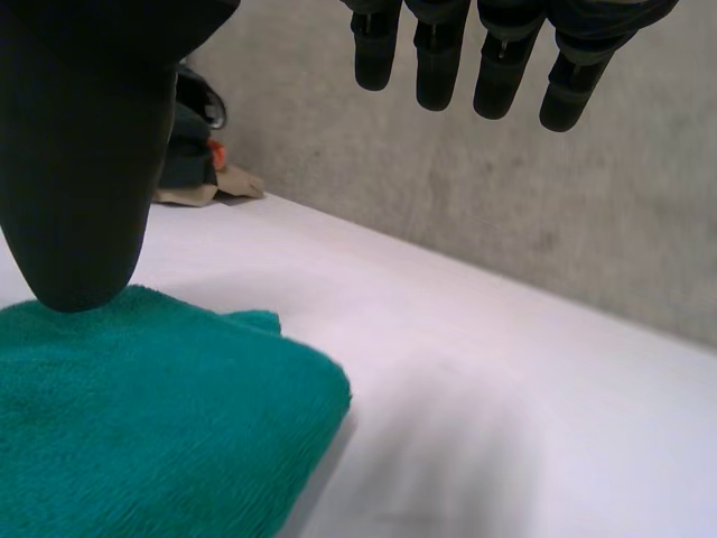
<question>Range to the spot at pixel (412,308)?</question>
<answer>about 46.6 centimeters</answer>
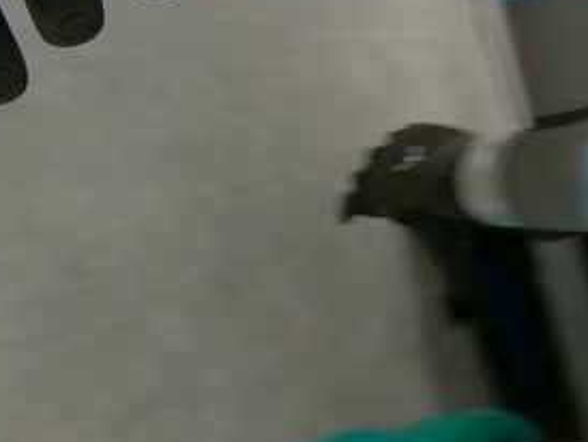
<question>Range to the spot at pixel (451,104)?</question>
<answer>about 221.8 centimeters</answer>
